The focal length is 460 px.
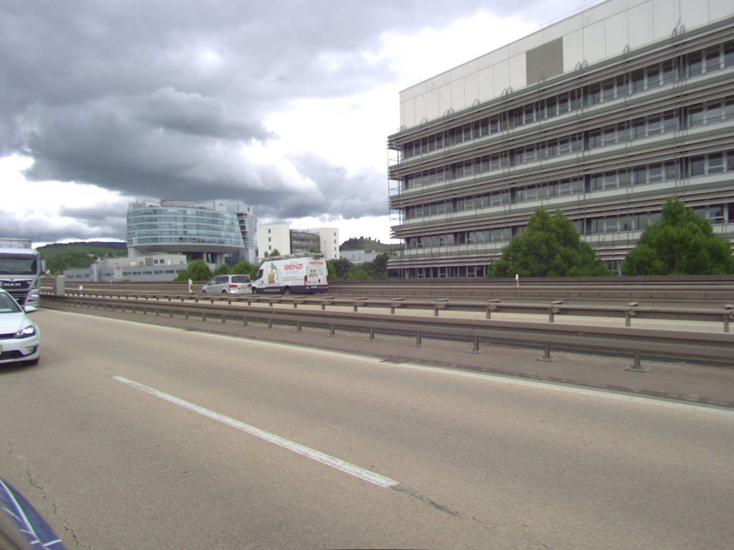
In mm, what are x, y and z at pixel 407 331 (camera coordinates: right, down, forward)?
(910, 1238, 10289)

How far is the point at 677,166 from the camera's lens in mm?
39890

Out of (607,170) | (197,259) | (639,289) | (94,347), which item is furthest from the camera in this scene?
(197,259)

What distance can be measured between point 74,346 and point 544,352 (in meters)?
10.6

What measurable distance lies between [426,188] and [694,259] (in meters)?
40.7

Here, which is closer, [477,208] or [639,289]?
[639,289]

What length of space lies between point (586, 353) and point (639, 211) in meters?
48.0

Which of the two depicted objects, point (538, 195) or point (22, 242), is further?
point (538, 195)

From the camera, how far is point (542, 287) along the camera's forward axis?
21836 mm

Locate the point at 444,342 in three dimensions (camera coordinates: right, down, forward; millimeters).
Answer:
(1585, 1328, 9281)

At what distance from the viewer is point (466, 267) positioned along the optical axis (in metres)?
57.6

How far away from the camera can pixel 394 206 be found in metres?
65.1

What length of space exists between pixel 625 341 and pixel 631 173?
49558 millimetres

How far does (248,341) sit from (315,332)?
5.46 feet

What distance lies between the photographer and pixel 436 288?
26.1 metres

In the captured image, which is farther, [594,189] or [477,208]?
[477,208]

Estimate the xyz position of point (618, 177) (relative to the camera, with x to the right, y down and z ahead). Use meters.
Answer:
(24.39, -9.23, 43.75)

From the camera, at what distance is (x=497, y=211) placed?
2067 inches

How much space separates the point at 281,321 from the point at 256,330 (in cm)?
103

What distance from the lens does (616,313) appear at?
26.5ft

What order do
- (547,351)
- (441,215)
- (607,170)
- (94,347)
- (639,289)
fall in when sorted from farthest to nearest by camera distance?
(441,215) → (607,170) → (639,289) → (94,347) → (547,351)

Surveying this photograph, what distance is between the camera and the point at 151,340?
11745 mm

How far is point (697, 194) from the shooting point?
37828mm
